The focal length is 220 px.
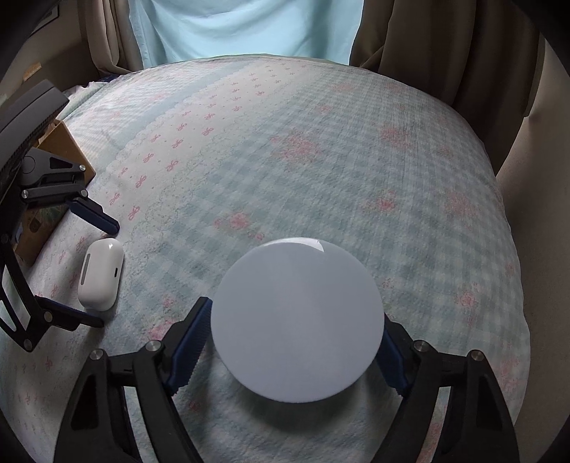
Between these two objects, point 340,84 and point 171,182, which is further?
point 340,84

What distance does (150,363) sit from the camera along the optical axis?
0.059 metres

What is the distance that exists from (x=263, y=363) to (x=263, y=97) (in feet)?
1.030

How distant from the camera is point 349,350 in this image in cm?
6.9

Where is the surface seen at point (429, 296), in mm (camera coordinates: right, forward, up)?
(91, 113, -34)

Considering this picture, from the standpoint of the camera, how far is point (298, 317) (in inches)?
3.01

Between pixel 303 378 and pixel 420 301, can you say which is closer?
pixel 303 378

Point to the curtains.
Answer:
(246, 28)

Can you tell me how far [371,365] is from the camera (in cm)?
9.6

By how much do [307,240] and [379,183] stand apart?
0.362 ft

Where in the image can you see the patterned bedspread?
(320, 150)

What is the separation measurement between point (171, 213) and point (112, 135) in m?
0.270

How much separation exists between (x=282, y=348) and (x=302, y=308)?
17 millimetres

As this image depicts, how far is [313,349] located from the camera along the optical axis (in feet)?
0.231

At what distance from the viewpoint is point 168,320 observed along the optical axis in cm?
11.4

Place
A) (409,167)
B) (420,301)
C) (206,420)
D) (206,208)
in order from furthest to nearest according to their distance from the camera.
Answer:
(409,167)
(206,208)
(420,301)
(206,420)

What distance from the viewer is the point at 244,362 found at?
6.9 centimetres

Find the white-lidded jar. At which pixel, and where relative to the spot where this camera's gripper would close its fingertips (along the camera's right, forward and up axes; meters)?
[297,320], offset (0.004, -0.053, 0.008)

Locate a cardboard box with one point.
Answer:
(67,150)

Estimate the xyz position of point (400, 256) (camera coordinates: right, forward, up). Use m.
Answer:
(0.076, 0.129, -0.009)

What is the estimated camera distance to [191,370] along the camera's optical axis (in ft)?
0.240
